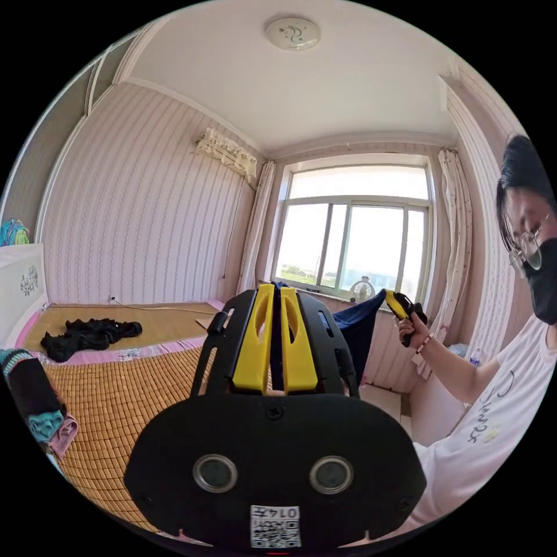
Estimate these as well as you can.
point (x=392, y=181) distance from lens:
1.62 m
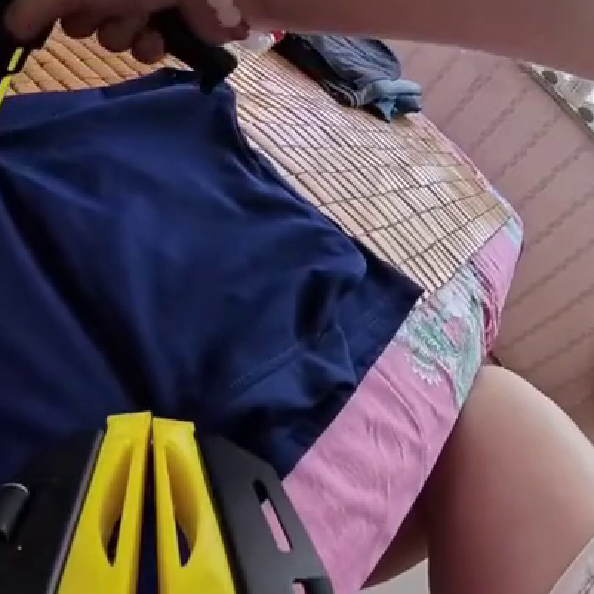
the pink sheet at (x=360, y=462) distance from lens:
0.24 m
